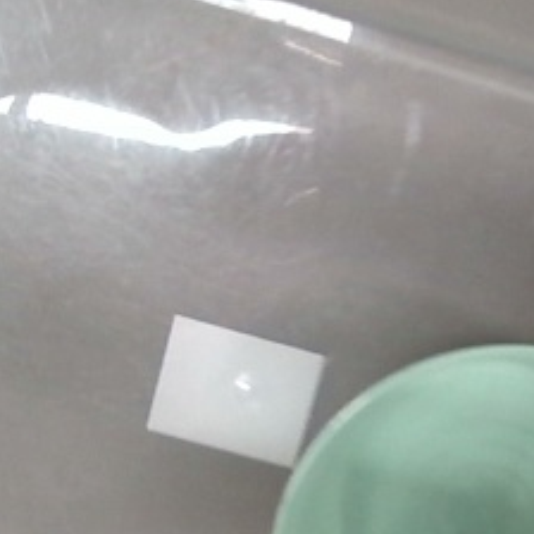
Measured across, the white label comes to 0.046 metres.
